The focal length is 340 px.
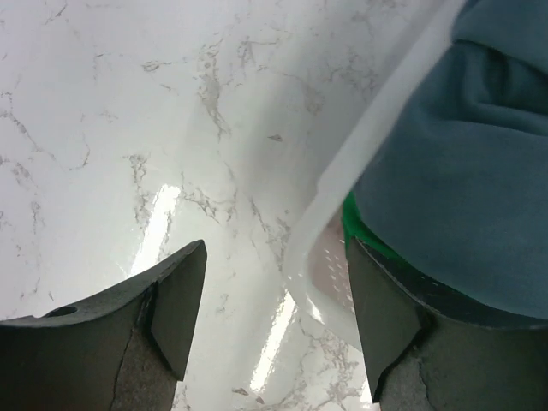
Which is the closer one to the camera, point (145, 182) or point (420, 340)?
point (420, 340)

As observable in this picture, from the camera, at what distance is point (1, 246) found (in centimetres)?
25.8

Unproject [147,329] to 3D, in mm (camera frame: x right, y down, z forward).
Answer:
(-33, 31, 84)

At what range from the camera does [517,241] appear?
137 millimetres

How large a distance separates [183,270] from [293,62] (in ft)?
0.693

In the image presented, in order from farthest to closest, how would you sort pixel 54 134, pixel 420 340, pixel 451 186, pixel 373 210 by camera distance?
pixel 54 134 → pixel 373 210 → pixel 451 186 → pixel 420 340

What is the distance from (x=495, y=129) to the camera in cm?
14.5

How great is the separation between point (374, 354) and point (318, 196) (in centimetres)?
18.5

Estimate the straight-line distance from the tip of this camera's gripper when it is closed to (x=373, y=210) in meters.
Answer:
0.061

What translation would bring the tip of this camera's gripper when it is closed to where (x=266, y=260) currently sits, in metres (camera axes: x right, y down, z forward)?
(-0.009, 0.028, 0.139)

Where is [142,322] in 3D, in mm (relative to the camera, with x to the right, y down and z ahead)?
(-33, 28, 81)

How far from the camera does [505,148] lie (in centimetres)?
14.2

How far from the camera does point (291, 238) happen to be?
28.9 cm

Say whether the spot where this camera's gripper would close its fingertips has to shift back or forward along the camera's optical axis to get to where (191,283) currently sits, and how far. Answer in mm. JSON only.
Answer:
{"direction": "back", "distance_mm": 24}

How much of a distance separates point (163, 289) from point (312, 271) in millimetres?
212

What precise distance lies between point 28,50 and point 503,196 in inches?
12.43

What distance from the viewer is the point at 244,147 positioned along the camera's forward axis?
273mm

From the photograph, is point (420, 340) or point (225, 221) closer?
point (420, 340)

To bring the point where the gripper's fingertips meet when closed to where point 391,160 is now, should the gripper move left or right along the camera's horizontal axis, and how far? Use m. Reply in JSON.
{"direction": "right", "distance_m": 0.059}

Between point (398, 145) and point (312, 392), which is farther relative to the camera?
point (312, 392)

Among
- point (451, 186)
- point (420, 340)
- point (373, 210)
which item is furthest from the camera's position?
point (373, 210)

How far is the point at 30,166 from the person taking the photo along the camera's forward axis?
0.253 m

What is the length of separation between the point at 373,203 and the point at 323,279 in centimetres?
13.8

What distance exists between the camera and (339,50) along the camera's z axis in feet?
0.896

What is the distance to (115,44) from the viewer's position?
250mm

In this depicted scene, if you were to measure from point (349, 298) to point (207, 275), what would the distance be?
128 millimetres

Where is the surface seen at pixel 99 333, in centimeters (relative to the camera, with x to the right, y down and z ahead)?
(-3.4, 2.4, 6.3)
